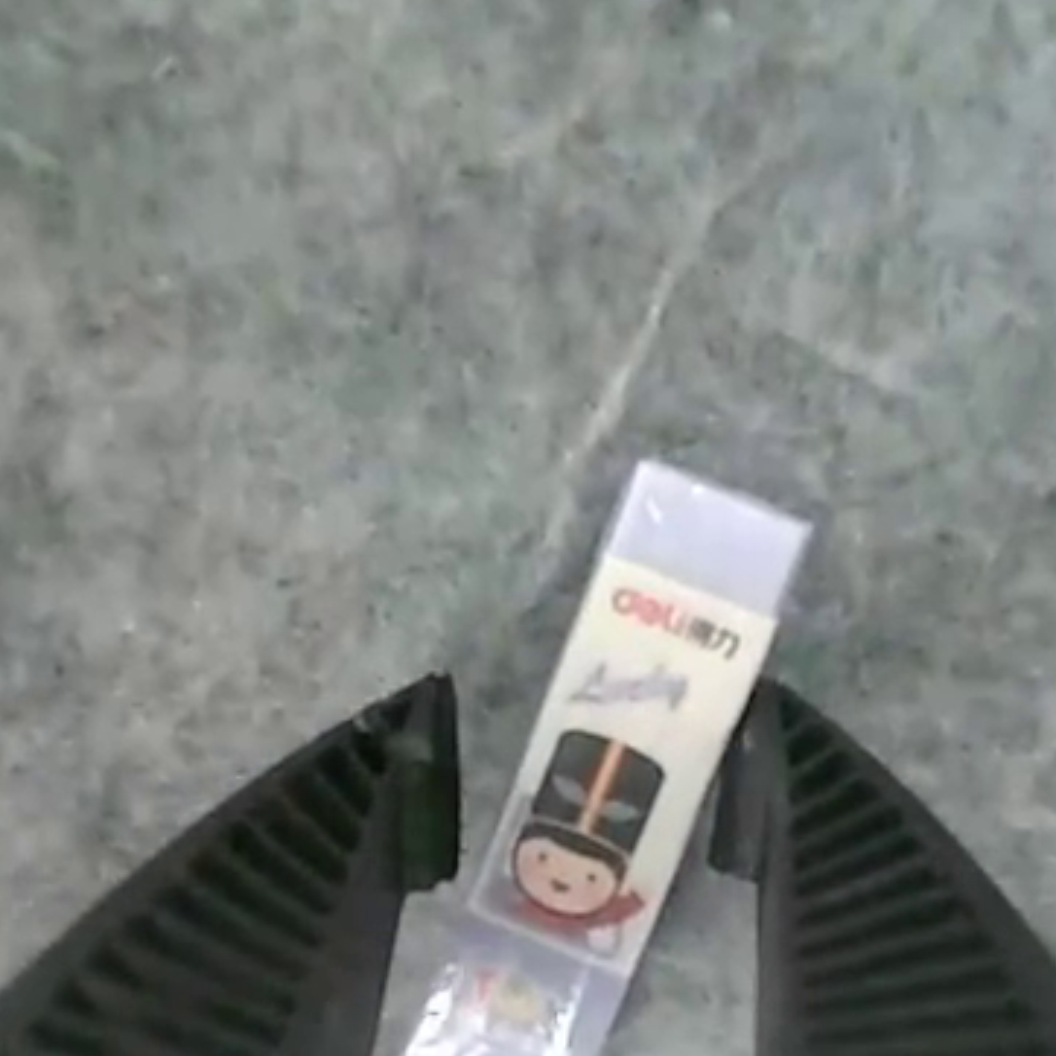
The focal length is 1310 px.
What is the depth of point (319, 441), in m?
0.131
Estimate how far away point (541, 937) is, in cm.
11.8
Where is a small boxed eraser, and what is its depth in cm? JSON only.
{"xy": [678, 614], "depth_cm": 11.5}
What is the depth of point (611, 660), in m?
0.116
